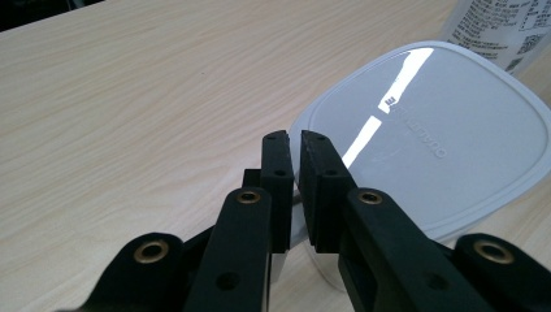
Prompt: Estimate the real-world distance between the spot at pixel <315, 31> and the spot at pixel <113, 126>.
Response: Roughly 26.7 cm.

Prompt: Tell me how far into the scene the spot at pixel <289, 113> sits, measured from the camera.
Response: Roughly 28.3 cm.

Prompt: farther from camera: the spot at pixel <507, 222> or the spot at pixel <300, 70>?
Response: The spot at pixel <300, 70>.

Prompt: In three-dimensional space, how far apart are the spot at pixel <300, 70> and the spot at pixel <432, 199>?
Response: Roughly 26.1 cm.

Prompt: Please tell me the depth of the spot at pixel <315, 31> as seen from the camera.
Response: Roughly 36.8 cm.

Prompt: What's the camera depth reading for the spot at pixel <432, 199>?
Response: Roughly 8.6 cm.

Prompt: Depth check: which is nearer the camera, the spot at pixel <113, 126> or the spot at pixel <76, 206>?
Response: The spot at pixel <76, 206>.

